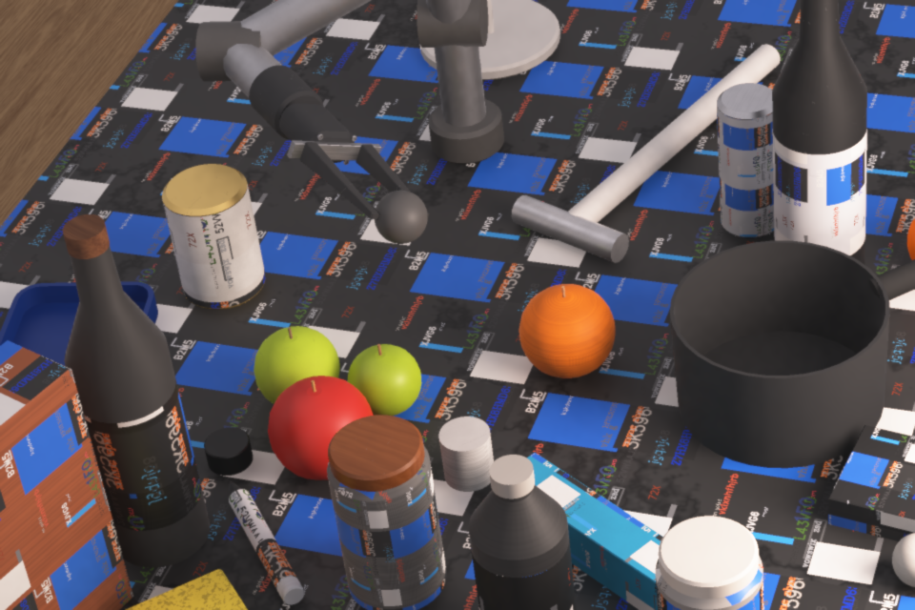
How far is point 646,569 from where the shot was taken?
5.358 ft

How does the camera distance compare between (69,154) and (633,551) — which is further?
(69,154)

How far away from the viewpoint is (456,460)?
175.8cm

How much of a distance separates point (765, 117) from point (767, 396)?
301 mm

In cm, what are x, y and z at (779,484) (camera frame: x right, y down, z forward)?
(24.8, 13.9, 174.8)

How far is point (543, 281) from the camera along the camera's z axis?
1974 mm

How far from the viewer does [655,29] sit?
2273 mm

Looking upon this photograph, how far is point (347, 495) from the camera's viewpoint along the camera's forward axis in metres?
1.609

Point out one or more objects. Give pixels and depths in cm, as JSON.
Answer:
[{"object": "cylinder", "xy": [466, 454], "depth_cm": 175.2}, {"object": "marker", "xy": [265, 545], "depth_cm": 172.9}]

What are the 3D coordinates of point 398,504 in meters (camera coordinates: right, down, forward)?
(-0.042, 0.142, 1.608)

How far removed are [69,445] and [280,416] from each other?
0.214 metres

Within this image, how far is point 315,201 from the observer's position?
210.1cm

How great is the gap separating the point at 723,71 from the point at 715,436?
54.6cm

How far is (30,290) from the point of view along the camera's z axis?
6.579 feet

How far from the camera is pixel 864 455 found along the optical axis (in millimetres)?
1724

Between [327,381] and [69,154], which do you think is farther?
[69,154]

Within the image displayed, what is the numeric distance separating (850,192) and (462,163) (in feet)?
1.366

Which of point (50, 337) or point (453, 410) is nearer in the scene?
point (453, 410)
